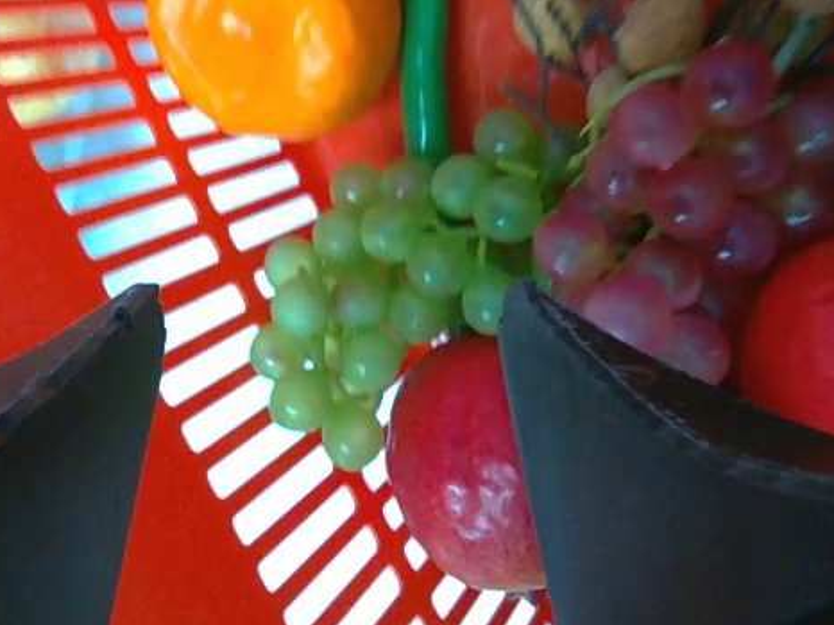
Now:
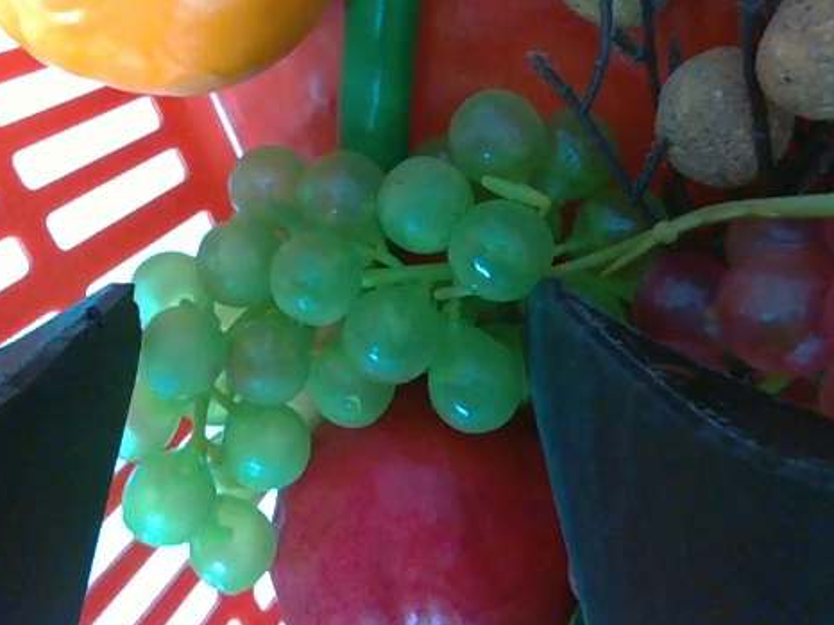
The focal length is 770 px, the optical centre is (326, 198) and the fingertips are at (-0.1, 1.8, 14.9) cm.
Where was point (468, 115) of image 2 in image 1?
[485, 126]
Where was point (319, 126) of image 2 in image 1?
[389, 143]
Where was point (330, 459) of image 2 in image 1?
[416, 372]
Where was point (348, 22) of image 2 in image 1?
[401, 82]
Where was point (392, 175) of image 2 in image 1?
[438, 169]
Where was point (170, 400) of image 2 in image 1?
[299, 338]
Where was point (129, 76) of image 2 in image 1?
[272, 126]
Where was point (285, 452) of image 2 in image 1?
[381, 359]
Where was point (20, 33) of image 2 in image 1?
[212, 108]
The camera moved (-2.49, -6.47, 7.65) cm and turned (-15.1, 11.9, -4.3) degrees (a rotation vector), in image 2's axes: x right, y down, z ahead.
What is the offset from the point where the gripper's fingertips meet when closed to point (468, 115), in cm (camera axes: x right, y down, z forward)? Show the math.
In image 1: (485, 126)
Lens distortion: small
Corrected for the turn = (485, 126) rotated by (15.1, -11.9, 4.3) degrees = (340, -79)
Disparity in y = -79 - 115 = -194 px
Pixels from centre = -79 - 198 = -277 px
Depth = (focal length × move down - pixels from centre × move ahead) / disparity = (770 × (-6.47) - (-277) × 7.65) / (-194) = (-4981.9 - (-2119.05)) / (-194) = -2862.85 / (-194) = 14.8 cm
Right of the camera = (x - centre x) × depth / focal length = (468 - 326) × 14.8 / 770 = 2.7 cm
Down from the camera = (y - centre y) × depth / focal length = (115 - 198) × 14.8 / 770 = -1.6 cm
From the fingertips = (right, down, depth) - fingertips = (2.7, -1.6, 14.8) - (-0.1, 1.8, 14.9) = (2.8, -3.4, -0.1) cm
Between the fingers? no
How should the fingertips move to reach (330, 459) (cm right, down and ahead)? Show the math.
In image 1: (416, 372)
Lens distortion: small
Corrected for the turn = (416, 372) rotated by (15.1, -11.9, 4.3) degrees = (249, 166)
Disparity in y = 166 - 459 = -293 px
Pixels from centre = 166 - 198 = -32 px
Depth = (focal length × move down - pixels from centre × move ahead) / disparity = (770 × (-6.47) - (-32) × 7.65) / (-293) = (-4981.9 - (-244.8)) / (-293) = -4737.1 / (-293) = 16.2 cm
Right of the camera = (x - centre x) × depth / focal length = (330 - 326) × 16.2 / 770 = 0.1 cm
Down from the camera = (y - centre y) × depth / focal length = (459 - 198) × 16.2 / 770 = 5.5 cm
From the fingertips = (right, down, depth) - fingertips = (0.1, 5.5, 16.2) - (-0.1, 1.8, 14.9) = (0.2, 3.7, 1.3) cm
Between the fingers? no
